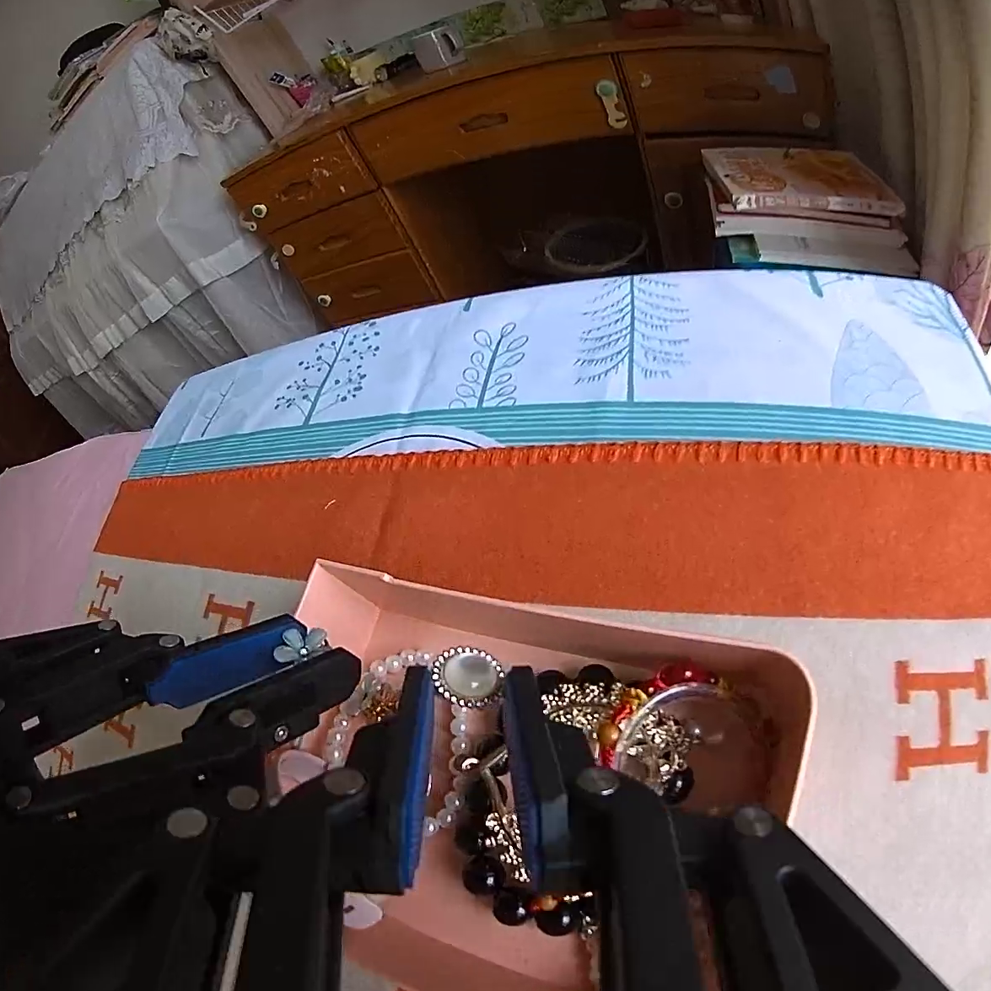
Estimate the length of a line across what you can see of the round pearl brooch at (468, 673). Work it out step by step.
Real size ≈ 1.6 cm
Endpoints: (449, 701), (484, 651)
Size in pixels = √((484 − 449)² + (701 − 651)²) = 61 px
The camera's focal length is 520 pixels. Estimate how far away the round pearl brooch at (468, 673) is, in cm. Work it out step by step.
Depth = focal length × real size / size in pixels = 520 × 1.6 / 61 = 13.6 cm
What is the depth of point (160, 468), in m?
0.391
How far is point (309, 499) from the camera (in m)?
0.285
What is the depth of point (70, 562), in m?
0.665
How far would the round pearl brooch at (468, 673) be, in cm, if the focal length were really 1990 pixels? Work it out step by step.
Depth = focal length × real size / size in pixels = 1990 × 1.6 / 61 = 52.2 cm
